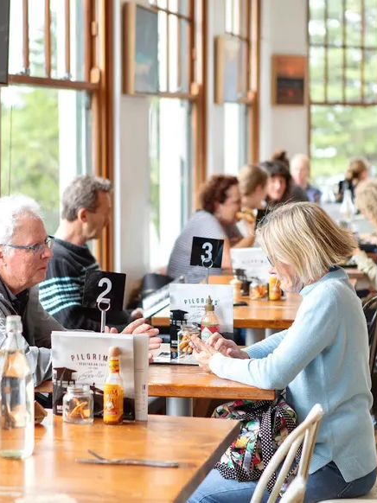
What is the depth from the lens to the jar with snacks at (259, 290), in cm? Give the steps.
Edge pixels: (256, 279), (256, 299)
Real size parallel to the image plane ≈ 9.1 cm
Size in the image = 299 - 279 = 20 px
Focal length ≈ 1010 px
Depth = focal length × real size / size in the image = 1010 × 9.1 / 20 = 459.6 cm
